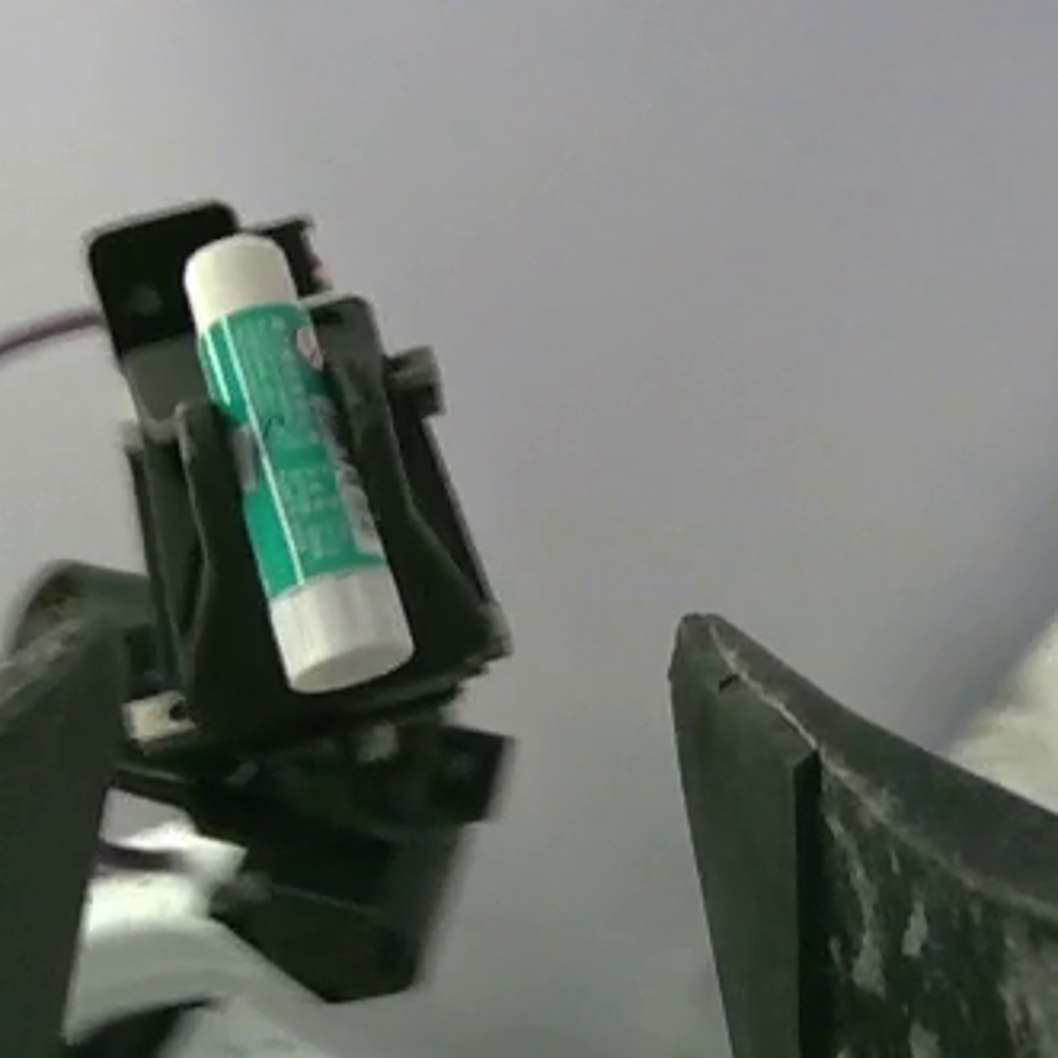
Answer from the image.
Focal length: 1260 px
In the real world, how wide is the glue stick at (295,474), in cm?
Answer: 1.6 centimetres
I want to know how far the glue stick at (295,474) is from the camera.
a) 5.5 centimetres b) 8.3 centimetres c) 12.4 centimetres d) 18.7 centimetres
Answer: d) 18.7 centimetres
